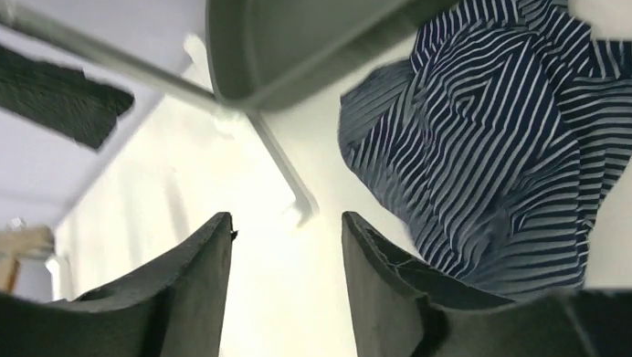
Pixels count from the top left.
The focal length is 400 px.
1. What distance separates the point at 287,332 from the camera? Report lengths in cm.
Maybe 37.3 centimeters.
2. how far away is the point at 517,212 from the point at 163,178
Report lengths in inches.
About 18.8 inches.
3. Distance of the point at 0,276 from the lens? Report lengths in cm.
The depth is 34.9 centimeters.
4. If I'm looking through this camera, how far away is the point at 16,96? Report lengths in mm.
Roughly 245 millimeters.
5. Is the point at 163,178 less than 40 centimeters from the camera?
no
